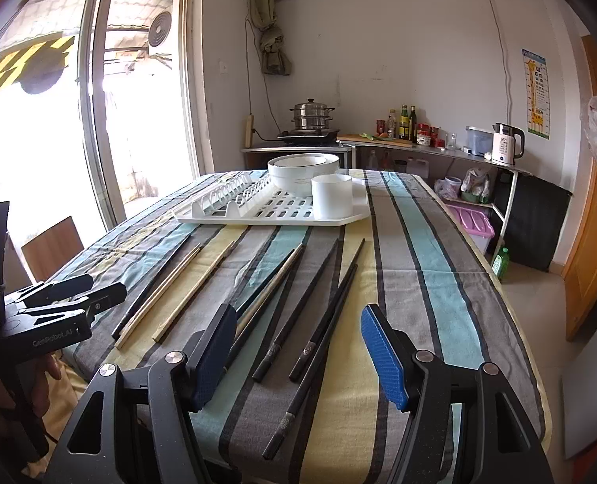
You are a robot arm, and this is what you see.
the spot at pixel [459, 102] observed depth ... 1182 millimeters
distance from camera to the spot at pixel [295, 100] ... 1659 millimeters
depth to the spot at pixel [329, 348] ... 188 millimeters
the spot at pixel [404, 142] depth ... 1200 millimeters
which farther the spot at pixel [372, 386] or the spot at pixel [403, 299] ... the spot at pixel [403, 299]
